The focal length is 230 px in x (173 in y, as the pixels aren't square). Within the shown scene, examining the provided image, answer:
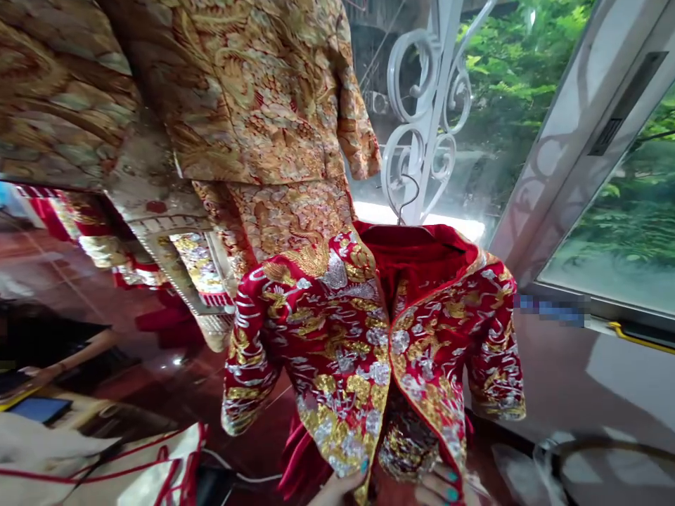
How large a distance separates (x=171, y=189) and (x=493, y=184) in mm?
675

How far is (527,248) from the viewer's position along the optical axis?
1.656 feet

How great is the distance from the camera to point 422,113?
0.820ft

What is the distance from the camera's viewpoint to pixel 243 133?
409 mm

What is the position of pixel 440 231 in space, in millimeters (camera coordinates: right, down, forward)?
(161, -45, 327)

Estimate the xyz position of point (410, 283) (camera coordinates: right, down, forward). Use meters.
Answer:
(0.110, 0.061, 0.327)

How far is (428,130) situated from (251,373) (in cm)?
55.7

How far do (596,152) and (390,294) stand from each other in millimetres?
524

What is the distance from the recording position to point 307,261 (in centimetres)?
31.6

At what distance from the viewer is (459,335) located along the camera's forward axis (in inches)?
14.58

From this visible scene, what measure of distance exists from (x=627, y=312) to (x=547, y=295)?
17.8 cm

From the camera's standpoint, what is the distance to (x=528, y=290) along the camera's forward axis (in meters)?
0.579

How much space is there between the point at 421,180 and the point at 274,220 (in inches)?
13.07

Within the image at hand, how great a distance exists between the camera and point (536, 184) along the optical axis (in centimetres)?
41.8

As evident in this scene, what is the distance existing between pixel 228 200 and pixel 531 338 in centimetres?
92.6

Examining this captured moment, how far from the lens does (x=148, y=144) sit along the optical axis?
16.76 inches

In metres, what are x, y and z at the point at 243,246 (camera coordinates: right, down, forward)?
(-0.186, -0.019, 0.527)

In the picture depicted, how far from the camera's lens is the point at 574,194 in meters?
0.379
